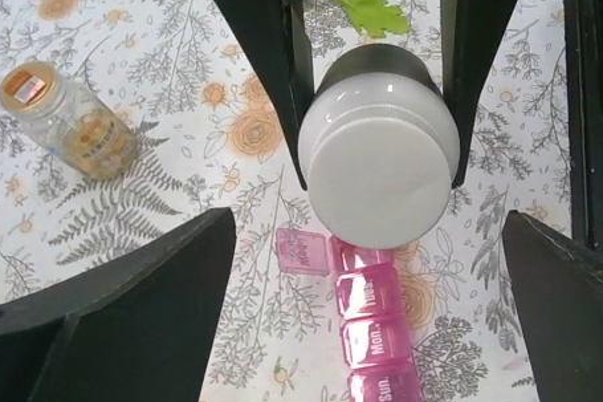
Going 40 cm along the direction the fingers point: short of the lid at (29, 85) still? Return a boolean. False
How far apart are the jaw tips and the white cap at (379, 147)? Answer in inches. 1.0 in.
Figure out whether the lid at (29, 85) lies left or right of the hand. Left.
